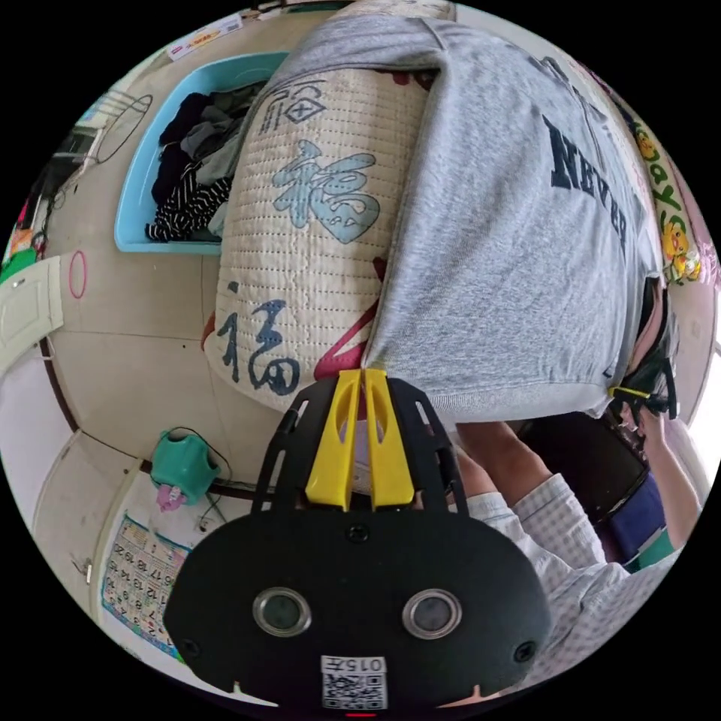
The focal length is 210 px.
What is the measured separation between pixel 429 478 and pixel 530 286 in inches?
8.61

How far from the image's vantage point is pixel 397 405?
0.095 m

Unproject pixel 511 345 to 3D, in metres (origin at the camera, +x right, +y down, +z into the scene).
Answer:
(0.158, -0.023, 0.190)

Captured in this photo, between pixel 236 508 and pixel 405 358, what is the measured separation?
1.344 m

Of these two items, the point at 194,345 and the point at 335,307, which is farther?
the point at 194,345

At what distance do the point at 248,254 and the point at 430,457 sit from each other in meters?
0.190

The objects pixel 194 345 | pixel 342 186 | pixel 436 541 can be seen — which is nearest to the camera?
pixel 436 541

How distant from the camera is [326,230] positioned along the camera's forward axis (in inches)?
5.59

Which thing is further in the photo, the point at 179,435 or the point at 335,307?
the point at 179,435

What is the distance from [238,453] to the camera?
92.3 cm

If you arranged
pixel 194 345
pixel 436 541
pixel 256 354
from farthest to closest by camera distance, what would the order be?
pixel 194 345 > pixel 256 354 > pixel 436 541

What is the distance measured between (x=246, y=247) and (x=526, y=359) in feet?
1.002

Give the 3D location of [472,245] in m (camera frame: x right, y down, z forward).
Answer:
(0.094, -0.104, 0.148)

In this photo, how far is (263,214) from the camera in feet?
0.433

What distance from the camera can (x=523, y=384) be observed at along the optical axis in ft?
0.685

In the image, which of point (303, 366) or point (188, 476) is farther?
point (188, 476)

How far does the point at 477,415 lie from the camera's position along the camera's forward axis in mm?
210

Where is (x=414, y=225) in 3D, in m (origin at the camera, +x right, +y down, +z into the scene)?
(0.037, -0.102, 0.129)

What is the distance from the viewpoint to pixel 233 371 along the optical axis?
0.197 metres

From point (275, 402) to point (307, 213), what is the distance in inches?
7.10

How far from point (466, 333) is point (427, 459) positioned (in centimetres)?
14.6

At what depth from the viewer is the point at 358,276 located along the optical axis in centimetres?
16.3

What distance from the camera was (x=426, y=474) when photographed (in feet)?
0.216
